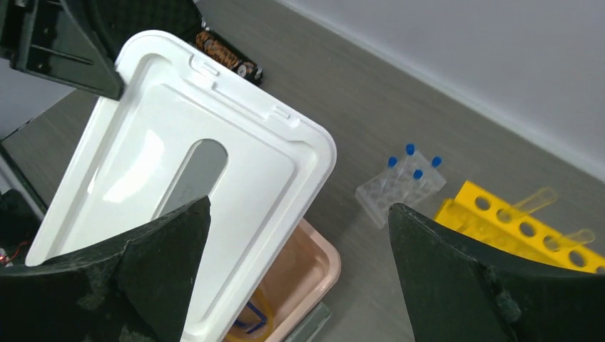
What's the distance from the claw tips to the lid located at (198, 137), in centimeters?
17.2 cm from the fingertips.
Are my fingertips within 20 cm of the yellow tube rack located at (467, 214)? True or false?
false
